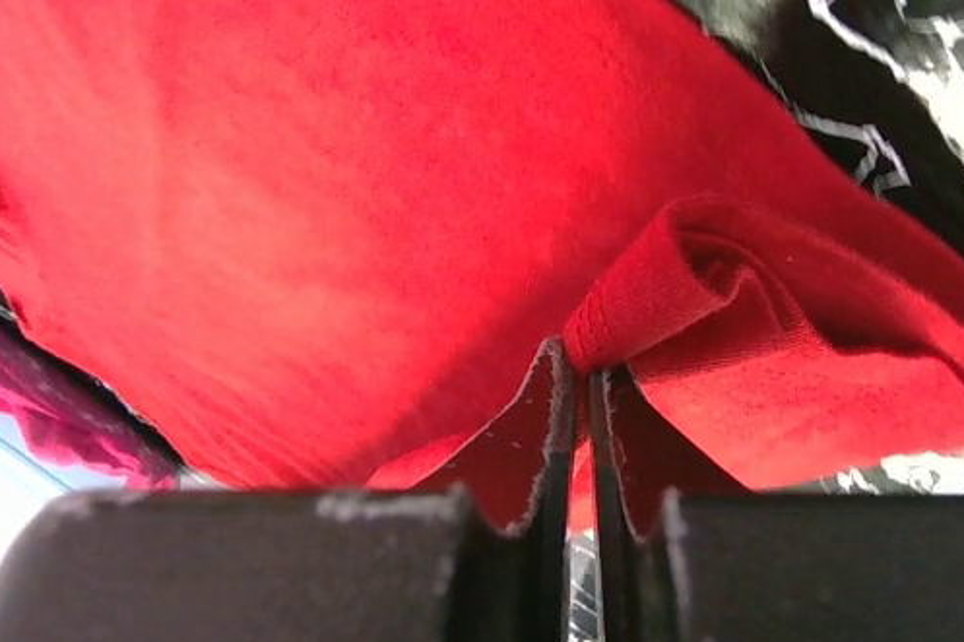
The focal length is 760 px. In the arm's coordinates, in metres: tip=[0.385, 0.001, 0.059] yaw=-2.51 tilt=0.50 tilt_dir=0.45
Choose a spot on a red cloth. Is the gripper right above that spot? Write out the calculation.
Red cloth: at (326, 117)
Where the gripper would land: (681, 209)
Offset right in the image ~ -0.110 m
Offset up in the image ~ -0.009 m, ignoring height (the point only appears above the landing spot because of the viewpoint)
Image right, in the arm's axes = (cos(yaw), sin(yaw)) = (cos(-2.51), sin(-2.51)) = (-0.807, -0.590)
Image up, in the arm's axes = (-sin(yaw), cos(yaw)) = (0.590, -0.807)
Move = offset right * image right + offset up * image up = -0.110 * (-0.807, -0.590) + (-0.009) * (0.590, -0.807) = (0.083, 0.072) m
Goal = tip + move = (0.385, 0.001) + (0.083, 0.072) = (0.468, 0.073) m
Distance to move = sqrt(0.083**2 + 0.072**2) = 0.110 m
Lined up (within 0.02 m)? 0.110 >= 0.02, so no
